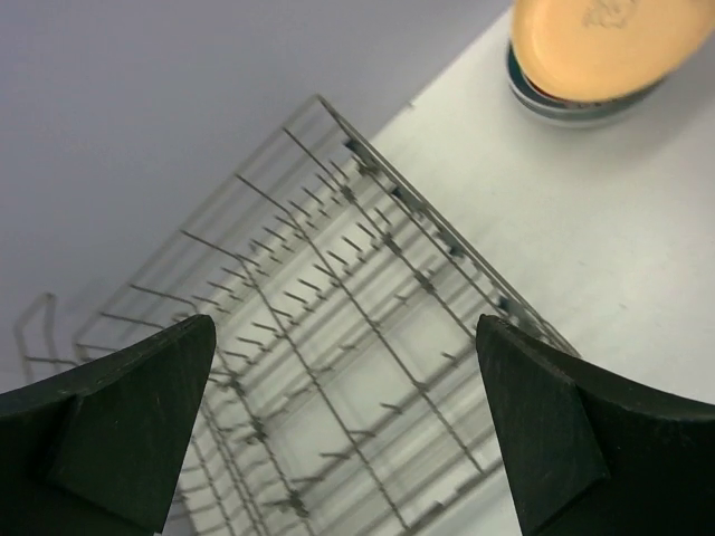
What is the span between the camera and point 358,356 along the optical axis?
59.3 centimetres

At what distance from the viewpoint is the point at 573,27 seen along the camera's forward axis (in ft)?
1.762

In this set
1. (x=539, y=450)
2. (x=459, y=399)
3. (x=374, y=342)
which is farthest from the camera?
(x=374, y=342)

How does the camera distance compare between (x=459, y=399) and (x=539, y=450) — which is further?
(x=459, y=399)

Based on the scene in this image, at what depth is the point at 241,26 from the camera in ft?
1.482

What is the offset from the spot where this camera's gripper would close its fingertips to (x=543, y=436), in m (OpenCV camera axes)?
(0.046, 0.019, -0.054)

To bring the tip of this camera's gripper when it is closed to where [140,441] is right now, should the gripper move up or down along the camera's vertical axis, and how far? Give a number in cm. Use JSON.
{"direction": "down", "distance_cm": 2.2}

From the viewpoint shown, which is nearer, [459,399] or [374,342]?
[459,399]

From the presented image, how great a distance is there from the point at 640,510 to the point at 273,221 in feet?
2.100

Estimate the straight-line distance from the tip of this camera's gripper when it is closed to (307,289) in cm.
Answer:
49.1

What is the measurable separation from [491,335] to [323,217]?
1.780 ft

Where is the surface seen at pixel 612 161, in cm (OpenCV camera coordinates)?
(30.6, -13.7, 52.6)

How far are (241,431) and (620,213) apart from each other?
1.860ft

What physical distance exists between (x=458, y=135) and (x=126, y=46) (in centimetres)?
42.2

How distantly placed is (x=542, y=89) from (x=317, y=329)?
16.73 inches

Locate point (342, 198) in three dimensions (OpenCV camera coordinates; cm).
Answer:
(-2.7, -11.2, 65.0)

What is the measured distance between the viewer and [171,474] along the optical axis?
0.116 meters

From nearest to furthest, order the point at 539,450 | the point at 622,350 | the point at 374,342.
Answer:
the point at 539,450
the point at 622,350
the point at 374,342

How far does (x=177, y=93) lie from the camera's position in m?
0.463

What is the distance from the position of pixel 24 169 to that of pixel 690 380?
0.701 metres

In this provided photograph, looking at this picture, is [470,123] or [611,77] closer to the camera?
[611,77]

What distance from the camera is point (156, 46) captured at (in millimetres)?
420

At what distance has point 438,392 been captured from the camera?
53.4cm

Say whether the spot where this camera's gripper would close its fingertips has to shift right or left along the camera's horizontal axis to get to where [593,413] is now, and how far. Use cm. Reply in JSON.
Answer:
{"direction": "right", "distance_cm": 4.6}

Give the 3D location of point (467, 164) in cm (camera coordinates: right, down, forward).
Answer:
(14.8, -15.2, 60.6)

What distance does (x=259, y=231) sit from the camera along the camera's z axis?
2.201ft

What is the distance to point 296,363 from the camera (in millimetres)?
611
